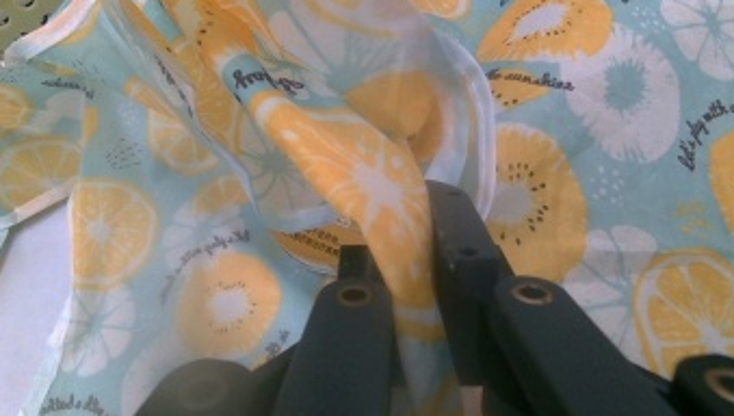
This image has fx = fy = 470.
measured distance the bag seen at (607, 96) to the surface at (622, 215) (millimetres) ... 55
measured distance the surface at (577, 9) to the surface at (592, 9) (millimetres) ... 7
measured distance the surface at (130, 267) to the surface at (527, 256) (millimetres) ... 180
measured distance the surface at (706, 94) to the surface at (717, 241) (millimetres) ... 67
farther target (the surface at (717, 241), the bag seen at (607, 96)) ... bag seen at (607, 96)
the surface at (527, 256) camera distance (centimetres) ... 18.4
